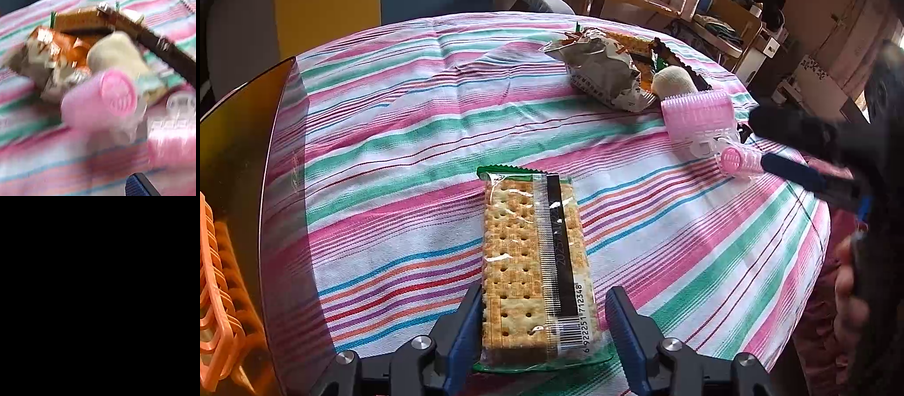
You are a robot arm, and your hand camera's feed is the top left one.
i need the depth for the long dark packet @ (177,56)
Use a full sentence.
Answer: From the viewpoint of this photo, the long dark packet @ (177,56) is 191 millimeters away.
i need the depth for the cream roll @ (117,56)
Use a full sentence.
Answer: From the viewpoint of this photo, the cream roll @ (117,56) is 190 millimeters away.
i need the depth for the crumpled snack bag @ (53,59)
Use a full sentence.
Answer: From the viewpoint of this photo, the crumpled snack bag @ (53,59) is 213 millimeters away.
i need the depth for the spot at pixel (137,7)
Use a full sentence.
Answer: From the viewpoint of this photo, the spot at pixel (137,7) is 320 millimeters away.
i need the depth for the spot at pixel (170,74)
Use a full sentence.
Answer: From the viewpoint of this photo, the spot at pixel (170,74) is 224 millimeters away.
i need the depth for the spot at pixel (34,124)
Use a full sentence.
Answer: From the viewpoint of this photo, the spot at pixel (34,124) is 220 millimeters away.
